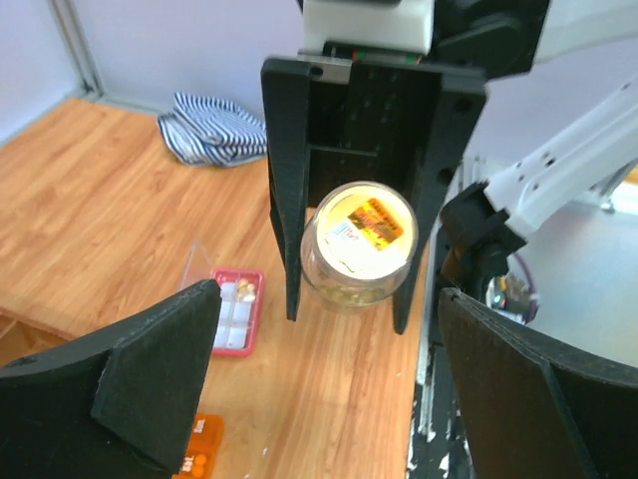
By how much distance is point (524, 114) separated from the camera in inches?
25.81

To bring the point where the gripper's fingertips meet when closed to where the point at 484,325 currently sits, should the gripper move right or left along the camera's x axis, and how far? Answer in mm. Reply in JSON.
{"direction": "right", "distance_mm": 42}

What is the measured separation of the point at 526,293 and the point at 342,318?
0.256 metres

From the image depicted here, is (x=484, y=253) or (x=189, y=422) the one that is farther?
(x=484, y=253)

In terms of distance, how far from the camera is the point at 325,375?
0.432 m

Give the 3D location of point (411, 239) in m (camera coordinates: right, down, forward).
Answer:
(0.032, -0.002, 0.147)

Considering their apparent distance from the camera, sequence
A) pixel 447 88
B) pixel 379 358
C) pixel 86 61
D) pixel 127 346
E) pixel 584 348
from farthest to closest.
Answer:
pixel 86 61, pixel 584 348, pixel 379 358, pixel 447 88, pixel 127 346

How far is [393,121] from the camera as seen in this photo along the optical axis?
0.630ft

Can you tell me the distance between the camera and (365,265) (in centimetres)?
14.3

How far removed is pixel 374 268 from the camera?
0.468 ft

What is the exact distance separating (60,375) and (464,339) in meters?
0.099

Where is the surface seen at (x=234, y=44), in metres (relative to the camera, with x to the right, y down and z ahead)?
(-0.161, -0.353, 0.687)

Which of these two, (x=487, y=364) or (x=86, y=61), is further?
(x=86, y=61)

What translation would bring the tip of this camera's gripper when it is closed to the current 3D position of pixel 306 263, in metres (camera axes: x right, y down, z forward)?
(-0.007, -0.010, 0.016)

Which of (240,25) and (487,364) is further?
(240,25)

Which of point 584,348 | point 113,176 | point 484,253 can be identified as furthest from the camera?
point 113,176

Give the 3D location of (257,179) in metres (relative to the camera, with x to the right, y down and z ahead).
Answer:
(-0.110, -0.104, 0.637)

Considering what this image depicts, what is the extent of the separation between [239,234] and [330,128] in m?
0.376

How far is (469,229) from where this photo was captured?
42.0 cm

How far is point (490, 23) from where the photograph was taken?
8.97 inches

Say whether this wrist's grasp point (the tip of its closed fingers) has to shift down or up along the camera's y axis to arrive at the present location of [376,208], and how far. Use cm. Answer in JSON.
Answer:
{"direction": "up", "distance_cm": 3.2}

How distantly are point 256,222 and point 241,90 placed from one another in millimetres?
323

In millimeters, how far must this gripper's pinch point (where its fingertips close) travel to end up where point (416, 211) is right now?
70

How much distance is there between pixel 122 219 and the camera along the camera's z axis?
0.553 meters

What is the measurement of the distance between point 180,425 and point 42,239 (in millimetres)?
530

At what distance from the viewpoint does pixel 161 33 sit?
0.705 metres

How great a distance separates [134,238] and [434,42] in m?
0.460
